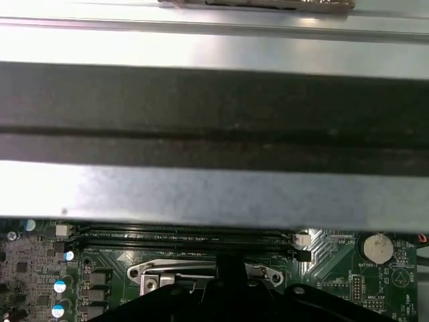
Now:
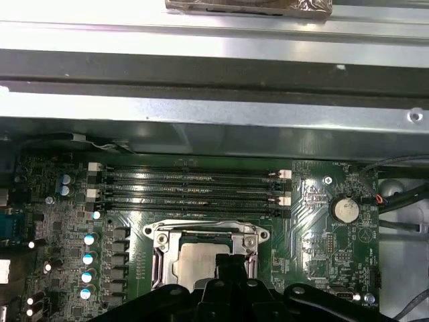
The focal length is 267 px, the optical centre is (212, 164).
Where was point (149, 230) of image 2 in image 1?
[135, 272]
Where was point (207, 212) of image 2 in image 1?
[206, 251]
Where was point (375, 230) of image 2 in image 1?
[413, 271]
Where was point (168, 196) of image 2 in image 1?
[158, 231]
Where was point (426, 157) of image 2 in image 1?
out of view
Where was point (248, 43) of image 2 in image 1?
[255, 42]
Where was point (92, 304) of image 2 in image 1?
out of view
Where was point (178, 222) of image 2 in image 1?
[171, 262]
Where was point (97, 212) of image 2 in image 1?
[70, 253]
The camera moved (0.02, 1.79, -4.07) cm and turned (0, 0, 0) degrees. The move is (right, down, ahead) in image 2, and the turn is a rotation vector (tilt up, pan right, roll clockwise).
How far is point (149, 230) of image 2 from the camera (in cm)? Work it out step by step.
Match in image 1: (135, 272)
Lens distortion: small
With the camera's turn undone = (135, 272) rotated by (0, 0, 0) degrees = (135, 272)
Parallax in y = 272 - 230 = 42 px
Pixels from centre = 272 - 164 = 108 px
Depth = (focal length * move down - pixels from centre * move ahead) / parallax = (267 * 1.79 - 108 * (-4.07)) / 42 = (477.93 - (-439.56)) / 42 = 917.49 / 42 = 21.8 cm
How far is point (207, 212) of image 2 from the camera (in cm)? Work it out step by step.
Match in image 1: (206, 251)
Lens distortion: small
With the camera's turn undone = (206, 251) rotated by (0, 0, 0) degrees = (206, 251)
Parallax in y = 251 - 212 = 39 px
Pixels from centre = 251 - 164 = 87 px
Depth = (focal length * move down - pixels from centre * move ahead) / parallax = (267 * 1.79 - 87 * (-4.07)) / 39 = (477.93 - (-354.09)) / 39 = 832.02 / 39 = 21.3 cm
